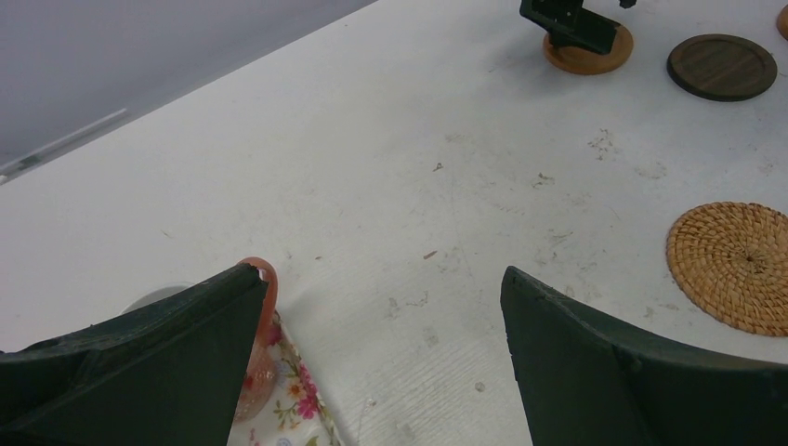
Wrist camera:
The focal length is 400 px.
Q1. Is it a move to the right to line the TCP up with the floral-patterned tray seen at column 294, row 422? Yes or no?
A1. No.

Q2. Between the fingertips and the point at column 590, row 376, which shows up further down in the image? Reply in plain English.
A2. In the image, the point at column 590, row 376 appears further down.

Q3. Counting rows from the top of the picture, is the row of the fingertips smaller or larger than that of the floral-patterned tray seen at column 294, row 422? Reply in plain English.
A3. The row number is smaller for the fingertips.

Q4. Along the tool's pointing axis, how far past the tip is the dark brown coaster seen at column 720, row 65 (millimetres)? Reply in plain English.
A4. 290 mm ahead.

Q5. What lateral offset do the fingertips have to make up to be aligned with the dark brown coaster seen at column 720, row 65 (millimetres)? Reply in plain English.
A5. Around 322 mm to the right.

